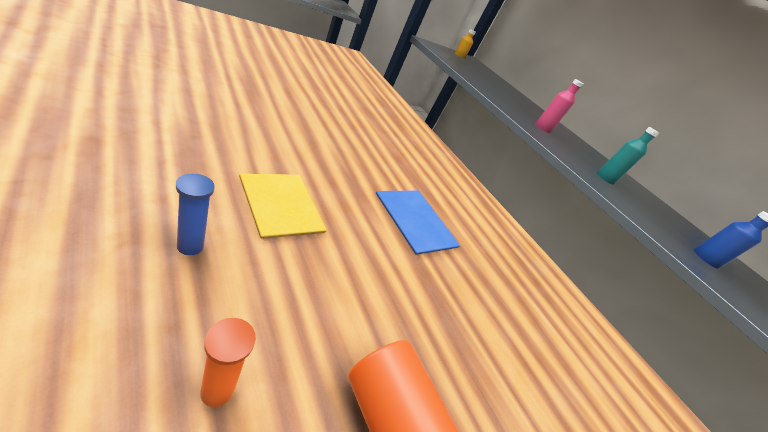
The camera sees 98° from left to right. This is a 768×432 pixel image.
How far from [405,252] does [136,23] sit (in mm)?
708

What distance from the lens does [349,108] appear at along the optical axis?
0.796 metres

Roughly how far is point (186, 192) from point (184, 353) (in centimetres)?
14.1

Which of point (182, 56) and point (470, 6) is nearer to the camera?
point (182, 56)

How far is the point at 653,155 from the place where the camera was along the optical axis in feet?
5.059

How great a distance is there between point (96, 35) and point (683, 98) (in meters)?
1.990

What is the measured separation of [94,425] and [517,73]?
2.310 meters

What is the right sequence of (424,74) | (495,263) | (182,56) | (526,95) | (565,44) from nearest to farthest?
(495,263), (182,56), (565,44), (526,95), (424,74)

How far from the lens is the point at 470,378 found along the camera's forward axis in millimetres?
394

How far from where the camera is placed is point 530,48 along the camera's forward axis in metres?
1.977

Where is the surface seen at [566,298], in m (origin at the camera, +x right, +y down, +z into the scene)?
(0.320, 0.144, 0.592)

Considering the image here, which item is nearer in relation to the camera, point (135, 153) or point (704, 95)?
point (135, 153)

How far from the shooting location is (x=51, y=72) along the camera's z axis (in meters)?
0.478

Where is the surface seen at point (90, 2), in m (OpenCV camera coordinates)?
(-0.576, -0.419, 0.663)

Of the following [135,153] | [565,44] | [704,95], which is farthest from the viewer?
[565,44]

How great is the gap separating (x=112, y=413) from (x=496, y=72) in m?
2.377

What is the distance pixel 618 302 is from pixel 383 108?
159.0 cm

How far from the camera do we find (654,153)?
5.048 feet

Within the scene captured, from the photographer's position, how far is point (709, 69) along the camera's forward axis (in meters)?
1.379

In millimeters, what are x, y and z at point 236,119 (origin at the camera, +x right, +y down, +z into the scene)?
(-252, -165, 578)

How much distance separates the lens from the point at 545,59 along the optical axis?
1910mm

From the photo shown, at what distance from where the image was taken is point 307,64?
887 millimetres

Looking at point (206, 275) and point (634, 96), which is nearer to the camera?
point (206, 275)
